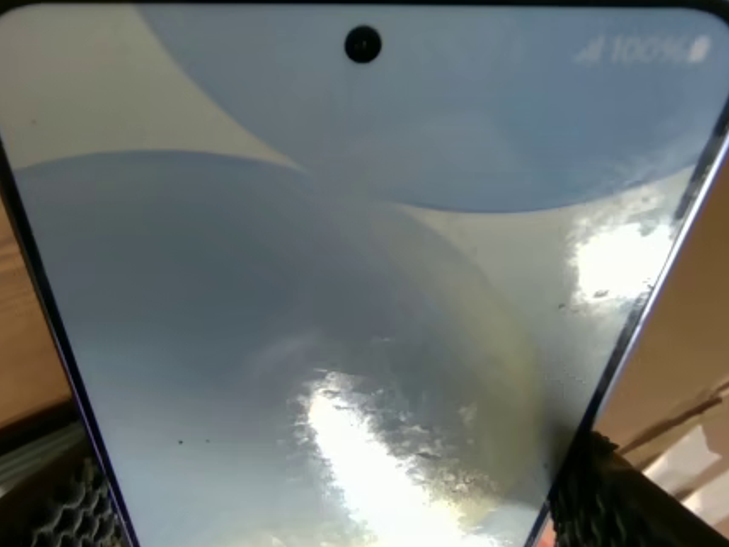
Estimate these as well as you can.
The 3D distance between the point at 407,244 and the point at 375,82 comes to 0.020 m.
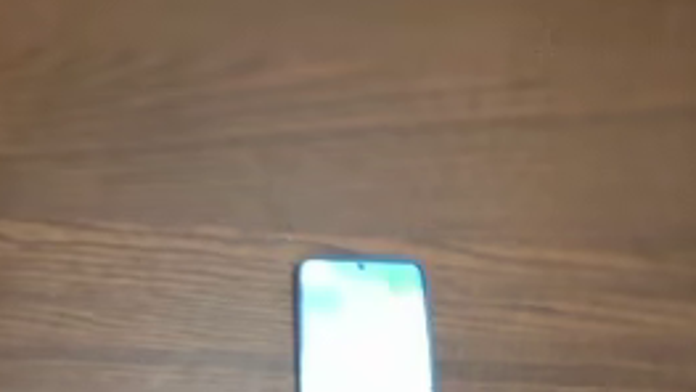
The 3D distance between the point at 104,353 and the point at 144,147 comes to 0.127 m.
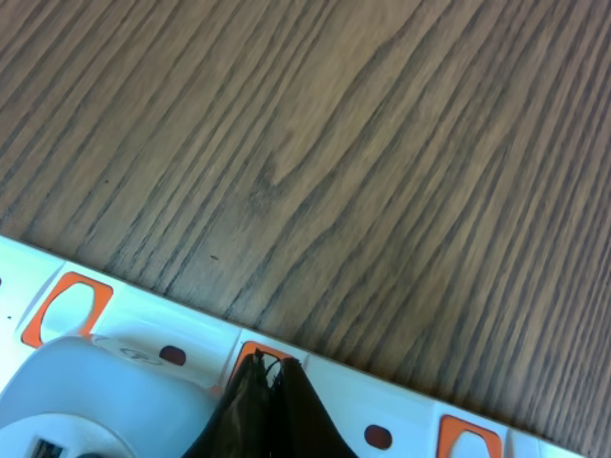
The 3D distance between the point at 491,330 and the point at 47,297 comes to 0.131 m.
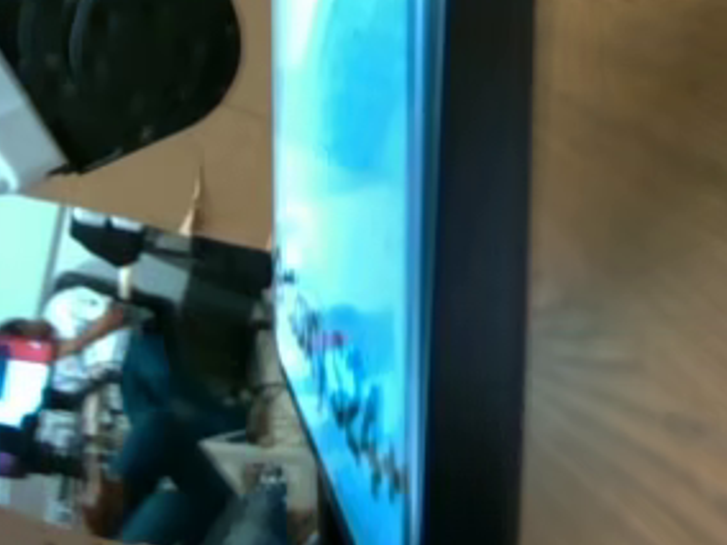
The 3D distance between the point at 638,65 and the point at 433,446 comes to 0.369 m.
